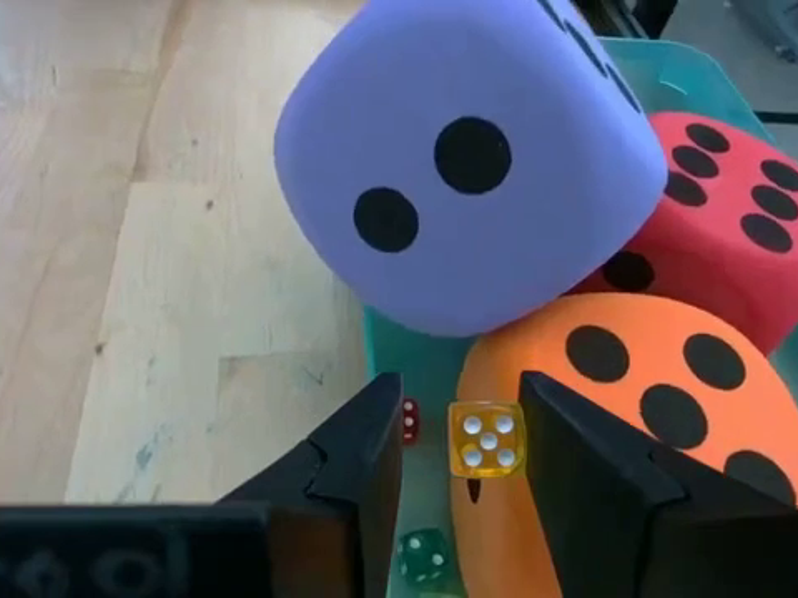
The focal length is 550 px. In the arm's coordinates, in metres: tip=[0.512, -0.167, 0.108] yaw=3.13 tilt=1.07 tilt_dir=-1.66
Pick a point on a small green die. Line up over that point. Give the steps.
Small green die: pixel (421, 557)
Where the gripper would land: (459, 395)
Offset right in the image ≈ 0.007 m, ignoring height (the point only appears left of the landing spot because of the viewpoint)
Offset up in the image ≈ -0.006 m
Image right, in the arm's axes = (cos(yaw), sin(yaw)) = (cos(3.13), sin(3.13)) = (-1.000, 0.012)
Image up, in the arm's axes = (-sin(yaw), cos(yaw)) = (-0.012, -1.000)
Move = offset right · image right + offset up · image up = 0.007 · (-1.000, 0.012) + (-0.006) · (-0.012, -1.000) = (-0.007, 0.006) m
Target = tip + move = (0.512, -0.167) + (-0.007, 0.006) = (0.505, -0.161) m
Length of the move = √((-0.007)² + 0.006²) = 0.009 m
Lined up before the move (within 0.02 m)? 0.009 < 0.02, so yes
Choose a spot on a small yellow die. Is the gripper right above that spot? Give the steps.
Small yellow die: pixel (486, 441)
Where the gripper would land: (459, 395)
Offset right in the image ≈ 0.004 m
Offset up in the image ≈ -0.011 m
Image right, in the arm's axes = (cos(yaw), sin(yaw)) = (cos(3.13), sin(3.13)) = (-1.000, 0.012)
Image up, in the arm's axes = (-sin(yaw), cos(yaw)) = (-0.012, -1.000)
Move = offset right · image right + offset up · image up = 0.004 · (-1.000, 0.012) + (-0.011) · (-0.012, -1.000) = (-0.004, 0.011) m
Target = tip + move = (0.512, -0.167) + (-0.004, 0.011) = (0.508, -0.156) m
Length of the move = √((-0.004)² + 0.011²) = 0.012 m
Lined up (within 0.02 m)? 0.012 < 0.02, so yes
